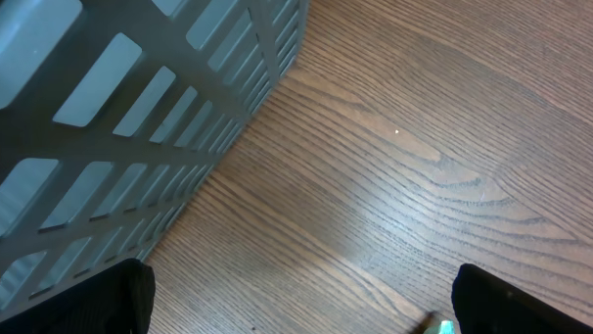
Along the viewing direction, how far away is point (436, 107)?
28.0 cm
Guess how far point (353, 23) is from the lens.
28.9 cm
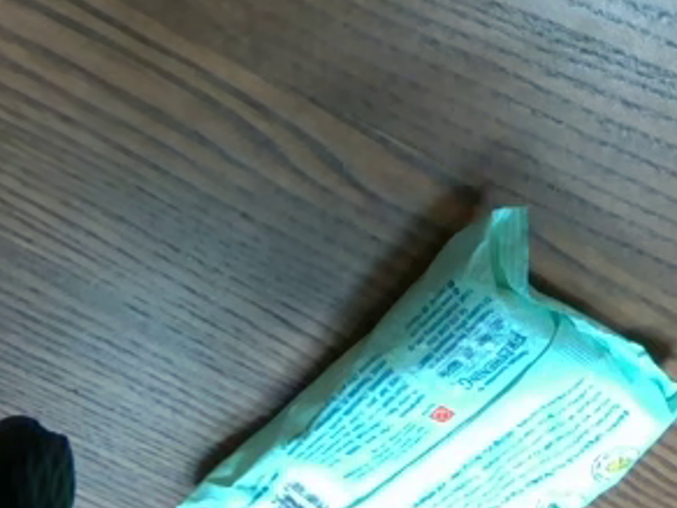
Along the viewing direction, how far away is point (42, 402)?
22.5 cm
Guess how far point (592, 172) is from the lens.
18.4 cm
